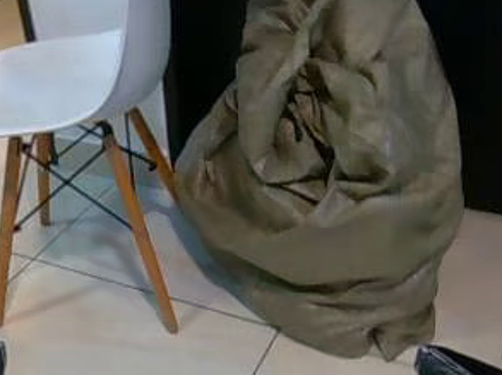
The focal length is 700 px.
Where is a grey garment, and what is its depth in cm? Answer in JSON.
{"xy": [321, 170], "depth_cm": 104.2}
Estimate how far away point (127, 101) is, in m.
1.029
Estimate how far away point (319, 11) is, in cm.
103.3
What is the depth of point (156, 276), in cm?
121.2
